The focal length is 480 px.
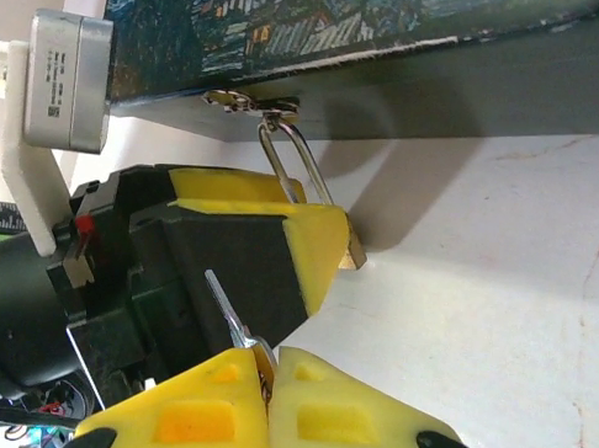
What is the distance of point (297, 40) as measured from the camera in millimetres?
131

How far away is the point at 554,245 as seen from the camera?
0.529 ft

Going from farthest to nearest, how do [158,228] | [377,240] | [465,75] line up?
[377,240]
[158,228]
[465,75]

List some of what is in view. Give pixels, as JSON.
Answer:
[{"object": "key", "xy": [228, 308]}]

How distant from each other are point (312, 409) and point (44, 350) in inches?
4.94

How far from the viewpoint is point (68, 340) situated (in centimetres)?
16.0

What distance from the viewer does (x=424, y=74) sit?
4.65 inches

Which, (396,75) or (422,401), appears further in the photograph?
(422,401)

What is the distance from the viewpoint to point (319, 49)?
0.12 metres

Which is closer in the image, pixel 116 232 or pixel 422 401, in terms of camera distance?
pixel 116 232

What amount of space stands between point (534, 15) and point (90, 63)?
0.12 m

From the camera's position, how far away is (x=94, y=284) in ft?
0.49

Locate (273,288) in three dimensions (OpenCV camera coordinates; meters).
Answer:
(-0.009, 0.020, 0.154)

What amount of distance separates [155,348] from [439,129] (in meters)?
0.12

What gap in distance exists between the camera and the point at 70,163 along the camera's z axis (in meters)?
0.51

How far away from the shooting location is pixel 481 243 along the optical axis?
0.585 feet

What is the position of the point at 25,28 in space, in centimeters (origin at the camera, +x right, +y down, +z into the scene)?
(-38.8, -27.7, 63.8)

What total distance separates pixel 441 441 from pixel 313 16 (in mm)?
105
